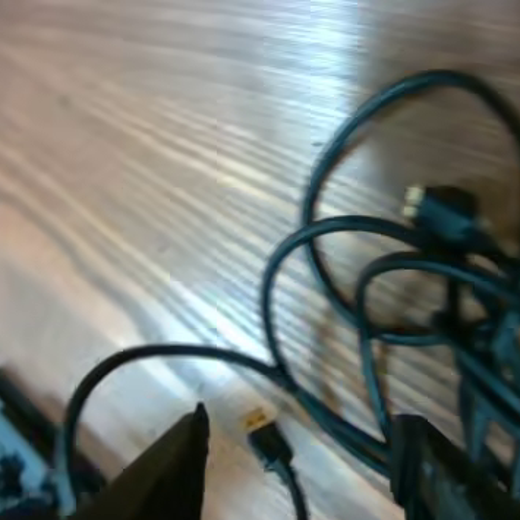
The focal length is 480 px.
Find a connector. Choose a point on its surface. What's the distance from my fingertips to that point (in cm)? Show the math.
Where the fingertips would meet: pixel (304, 436), depth ≈ 9.5 cm
Connector: pixel (270, 446), depth ≈ 22.7 cm
Forward = object depth − fingertip depth = 22.7 − 9.5 = 13.2 cm
Right of the fingertips ≈ -1.7 cm
Down from the fingertips ≈ 5.3 cm
Distance = √(forward² + right² + down²) = √(13.2² + (-1.7)² + 5.3²) = 14.3 cm
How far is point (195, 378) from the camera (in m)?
0.261
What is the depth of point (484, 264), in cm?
18.1
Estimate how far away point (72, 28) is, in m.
0.316
